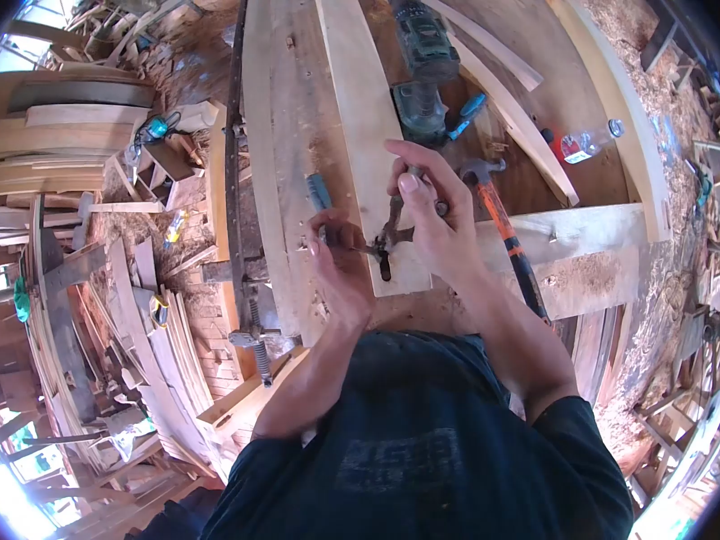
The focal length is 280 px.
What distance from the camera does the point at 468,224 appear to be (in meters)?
0.23

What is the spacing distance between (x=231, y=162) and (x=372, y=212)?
0.37m

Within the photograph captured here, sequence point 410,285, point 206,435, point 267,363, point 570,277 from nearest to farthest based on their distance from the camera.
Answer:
point 410,285 → point 570,277 → point 267,363 → point 206,435

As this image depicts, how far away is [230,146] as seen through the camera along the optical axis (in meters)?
0.54

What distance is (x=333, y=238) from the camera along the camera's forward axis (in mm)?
288

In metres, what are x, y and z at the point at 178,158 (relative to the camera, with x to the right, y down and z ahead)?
(-0.721, -0.453, 0.867)

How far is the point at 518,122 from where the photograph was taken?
404 millimetres

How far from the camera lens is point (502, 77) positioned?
0.43 meters

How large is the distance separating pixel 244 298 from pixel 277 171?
0.927 ft

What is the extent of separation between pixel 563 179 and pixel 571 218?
0.251ft

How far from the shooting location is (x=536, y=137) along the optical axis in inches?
15.62

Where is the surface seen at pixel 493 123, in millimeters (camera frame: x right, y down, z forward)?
(268, -291, 448)

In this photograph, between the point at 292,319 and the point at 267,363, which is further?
the point at 267,363

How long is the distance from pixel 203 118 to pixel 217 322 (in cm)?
82.0

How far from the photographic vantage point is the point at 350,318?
288mm

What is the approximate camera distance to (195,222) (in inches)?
37.53

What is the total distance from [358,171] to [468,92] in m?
0.31

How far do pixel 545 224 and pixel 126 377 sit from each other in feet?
6.39

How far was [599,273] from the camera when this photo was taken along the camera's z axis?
44.6 cm

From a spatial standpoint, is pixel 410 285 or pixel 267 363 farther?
pixel 267 363

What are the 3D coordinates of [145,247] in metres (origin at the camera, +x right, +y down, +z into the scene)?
(-0.972, -0.106, 0.977)

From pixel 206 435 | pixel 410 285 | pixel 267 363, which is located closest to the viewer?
pixel 410 285

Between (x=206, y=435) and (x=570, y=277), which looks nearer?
(x=570, y=277)
